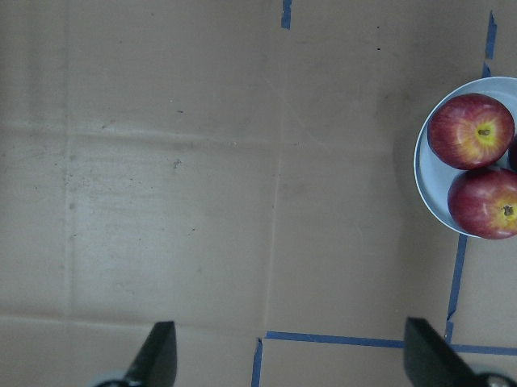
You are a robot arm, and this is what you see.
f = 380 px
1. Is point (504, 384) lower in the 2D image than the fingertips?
Yes.
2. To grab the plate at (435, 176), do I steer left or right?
Going by the photo, right.
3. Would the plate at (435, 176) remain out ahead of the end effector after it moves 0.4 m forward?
No.
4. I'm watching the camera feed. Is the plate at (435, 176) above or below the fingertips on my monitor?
The plate at (435, 176) appears above the fingertips in the 2D image.
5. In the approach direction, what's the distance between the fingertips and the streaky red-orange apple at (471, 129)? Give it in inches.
Roughly 8.7 in.
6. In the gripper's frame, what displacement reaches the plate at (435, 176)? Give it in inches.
The fingertips will meet the plate at (435, 176) after a gripper-frame move of 7.4 in to the right, 2.0 in up and 11.1 in forward.
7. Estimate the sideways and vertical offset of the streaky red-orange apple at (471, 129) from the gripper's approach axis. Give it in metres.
Shift 0.193 m to the right and 0.100 m up.
